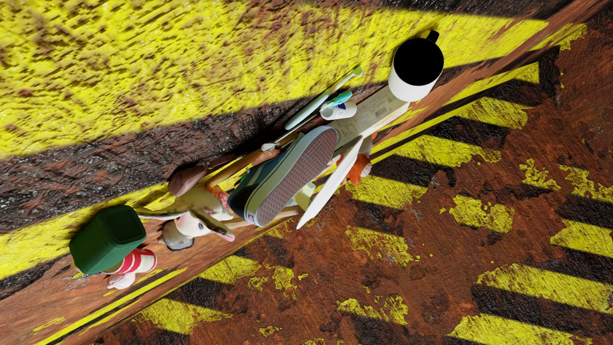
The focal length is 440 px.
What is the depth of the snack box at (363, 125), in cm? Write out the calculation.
Edges: (332, 154), (409, 105)
Actual size across the line of sight: about 19.6 cm
Apparent size = sqrt((409 - 332)^2 + (154 - 105)^2) = 91 px
Depth = focal length * actual size / apparent size = 440 * 19.6 / 91 = 94.8 cm
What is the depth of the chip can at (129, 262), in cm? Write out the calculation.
Edges: (101, 271), (153, 269)
Actual size across the line of sight: about 10.1 cm
Apparent size = sqrt((153 - 101)^2 + (271 - 269)^2) = 52 px
Depth = focal length * actual size / apparent size = 440 * 10.1 / 52 = 85.5 cm
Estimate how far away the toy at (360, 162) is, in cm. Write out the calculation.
Edges: (377, 132), (342, 182)
Actual size across the line of sight: about 17.3 cm
Apparent size = sqrt((377 - 342)^2 + (182 - 132)^2) = 61 px
Depth = focal length * actual size / apparent size = 440 * 17.3 / 61 = 124.8 cm
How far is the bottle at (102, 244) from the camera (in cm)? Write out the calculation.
Edges: (75, 265), (137, 213)
Actual size across the line of sight: about 11.4 cm
Apparent size = sqrt((137 - 75)^2 + (265 - 213)^2) = 81 px
Depth = focal length * actual size / apparent size = 440 * 11.4 / 81 = 61.9 cm
